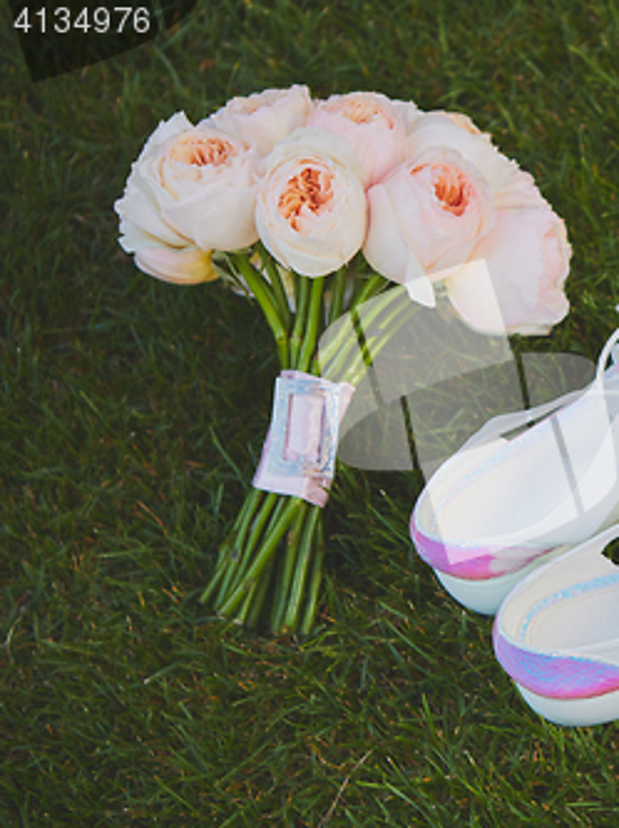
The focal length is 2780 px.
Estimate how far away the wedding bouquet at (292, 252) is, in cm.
112.9
